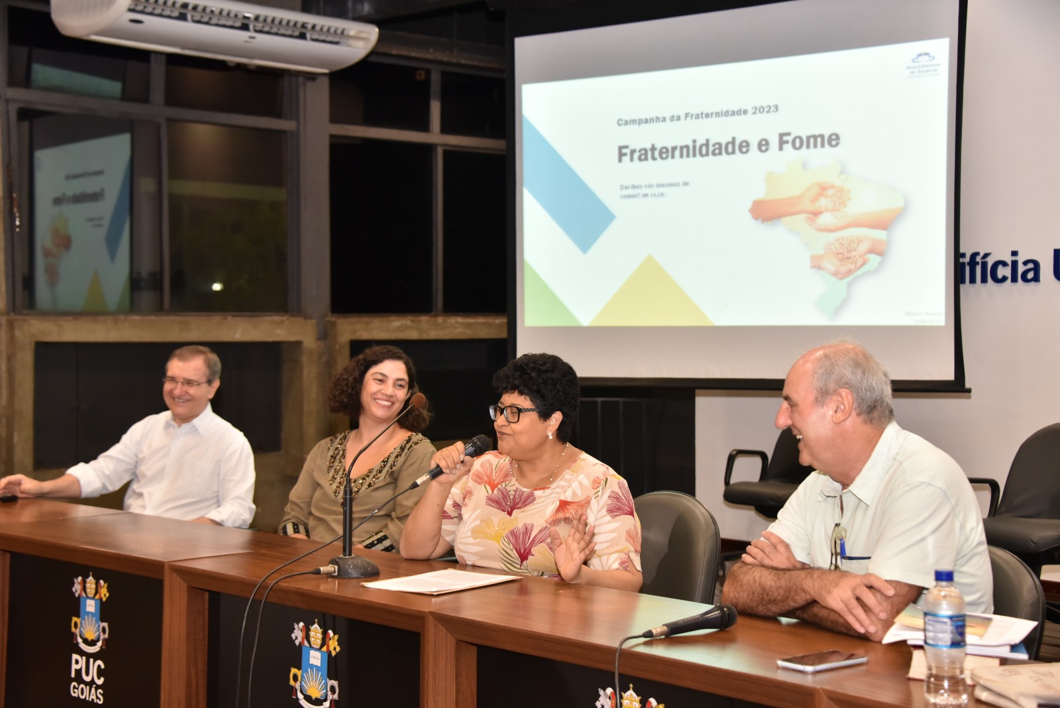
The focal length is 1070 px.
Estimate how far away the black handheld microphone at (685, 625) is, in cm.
193.8
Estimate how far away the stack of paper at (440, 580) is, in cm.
241.4
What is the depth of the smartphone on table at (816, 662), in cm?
172.9
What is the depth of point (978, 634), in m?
1.831
